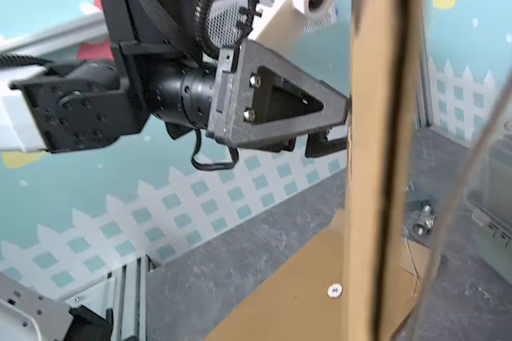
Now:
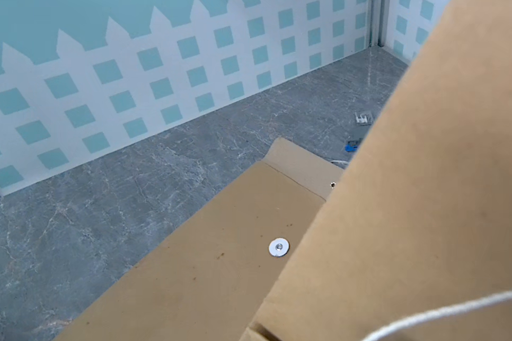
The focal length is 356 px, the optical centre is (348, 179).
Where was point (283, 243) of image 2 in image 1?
[338, 287]
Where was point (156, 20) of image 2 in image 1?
hidden
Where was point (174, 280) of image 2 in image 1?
[262, 315]
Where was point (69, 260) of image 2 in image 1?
[200, 303]
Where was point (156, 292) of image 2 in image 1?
[251, 323]
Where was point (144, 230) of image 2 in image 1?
[246, 282]
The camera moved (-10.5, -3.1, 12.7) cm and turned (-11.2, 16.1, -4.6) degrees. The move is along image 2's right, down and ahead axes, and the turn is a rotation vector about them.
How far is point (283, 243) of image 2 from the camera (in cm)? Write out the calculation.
Match in image 1: (338, 287)
Lens distortion: small, but non-square pixels can throw off triangulation
Depth by eye ≈ 43.0 cm
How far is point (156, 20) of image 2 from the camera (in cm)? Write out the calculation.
Match in image 1: hidden, so can't triangulate
Depth by eye ≈ 52.3 cm
